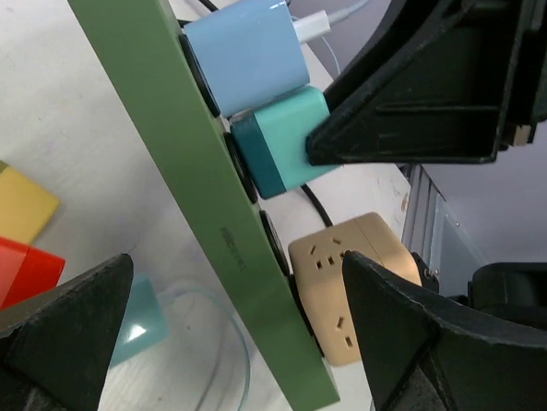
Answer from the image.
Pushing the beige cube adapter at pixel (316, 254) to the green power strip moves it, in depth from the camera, closer
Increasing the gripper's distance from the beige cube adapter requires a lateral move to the left.
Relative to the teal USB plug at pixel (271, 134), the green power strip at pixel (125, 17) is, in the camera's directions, 5.2 cm to the left, 3.5 cm up and 3.7 cm back.
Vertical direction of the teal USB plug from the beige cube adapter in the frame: up
